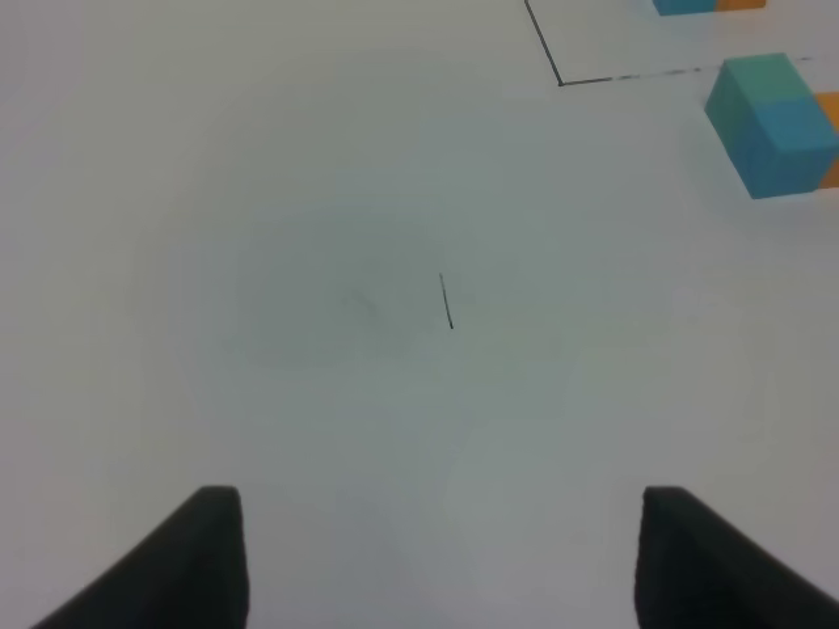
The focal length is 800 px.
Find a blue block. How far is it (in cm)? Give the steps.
Position in the image: (784, 151)
Edges: (777, 101), (788, 193)
Apparent size = √((788 - 777)² + (193 - 101)²) = 93 px
True size ≈ 5.0 cm
Depth = focal length · true size / apparent size = 800 · 5.0 / 93 = 43.0 cm
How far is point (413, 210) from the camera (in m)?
0.437
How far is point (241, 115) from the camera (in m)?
0.473
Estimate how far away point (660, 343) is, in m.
0.392
